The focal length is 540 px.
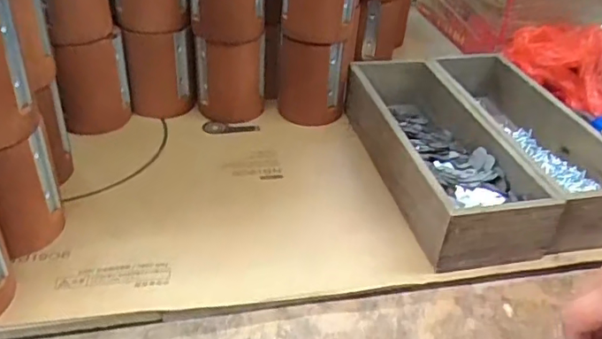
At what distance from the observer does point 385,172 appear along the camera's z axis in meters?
0.55

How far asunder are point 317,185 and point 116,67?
249mm

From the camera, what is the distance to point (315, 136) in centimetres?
62.8

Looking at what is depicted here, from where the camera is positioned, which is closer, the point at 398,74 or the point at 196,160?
the point at 196,160

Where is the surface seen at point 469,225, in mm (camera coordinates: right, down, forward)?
(132, 44, 421)

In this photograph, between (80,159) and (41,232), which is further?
(80,159)

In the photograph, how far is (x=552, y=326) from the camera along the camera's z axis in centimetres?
42.7

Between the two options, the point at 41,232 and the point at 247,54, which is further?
the point at 247,54

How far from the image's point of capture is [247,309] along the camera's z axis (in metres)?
0.42

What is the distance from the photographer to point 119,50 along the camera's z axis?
1.846 ft

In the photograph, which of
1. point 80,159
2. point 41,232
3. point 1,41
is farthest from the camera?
point 80,159

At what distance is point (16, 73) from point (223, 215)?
210mm

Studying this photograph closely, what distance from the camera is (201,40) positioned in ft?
1.91

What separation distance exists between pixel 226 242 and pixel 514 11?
58.1cm

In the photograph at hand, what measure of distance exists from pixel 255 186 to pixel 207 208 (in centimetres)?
5.7

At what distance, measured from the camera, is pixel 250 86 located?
0.64 metres

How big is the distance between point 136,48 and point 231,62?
0.10 metres

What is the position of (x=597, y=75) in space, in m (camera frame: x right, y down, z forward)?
(0.380, -0.120, 0.694)

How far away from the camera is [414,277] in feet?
1.47

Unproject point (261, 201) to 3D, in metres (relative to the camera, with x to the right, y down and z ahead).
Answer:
(-0.038, 0.031, 0.515)

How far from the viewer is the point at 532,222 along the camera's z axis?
43.9 cm

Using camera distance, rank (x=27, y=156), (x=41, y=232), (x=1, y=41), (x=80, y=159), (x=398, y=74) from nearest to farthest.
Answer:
1. (x=1, y=41)
2. (x=27, y=156)
3. (x=41, y=232)
4. (x=80, y=159)
5. (x=398, y=74)

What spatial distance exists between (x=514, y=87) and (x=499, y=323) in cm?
30.9
